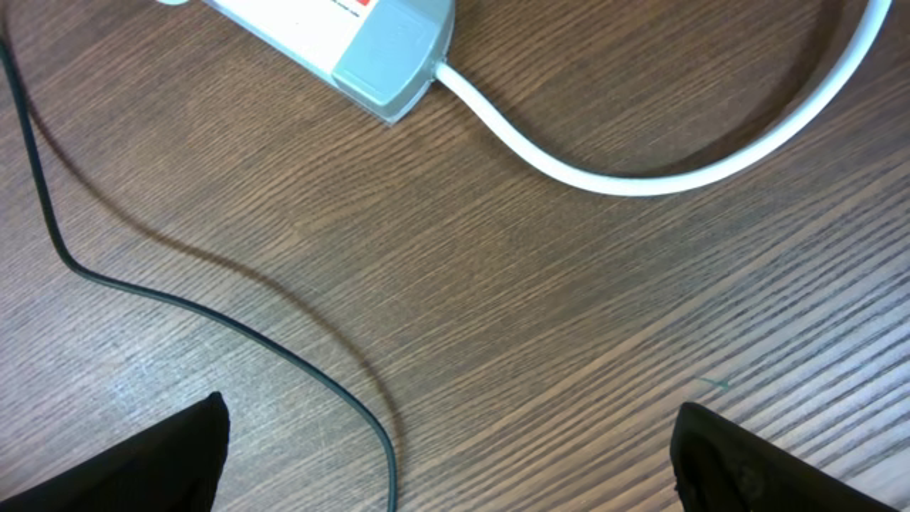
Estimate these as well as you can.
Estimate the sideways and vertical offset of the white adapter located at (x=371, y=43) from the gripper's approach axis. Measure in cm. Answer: Left by 3.4 cm, up by 7.2 cm
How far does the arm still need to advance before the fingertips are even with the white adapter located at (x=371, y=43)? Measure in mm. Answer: 144 mm
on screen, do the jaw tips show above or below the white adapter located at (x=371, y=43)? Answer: Below
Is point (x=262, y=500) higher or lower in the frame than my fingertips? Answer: Lower
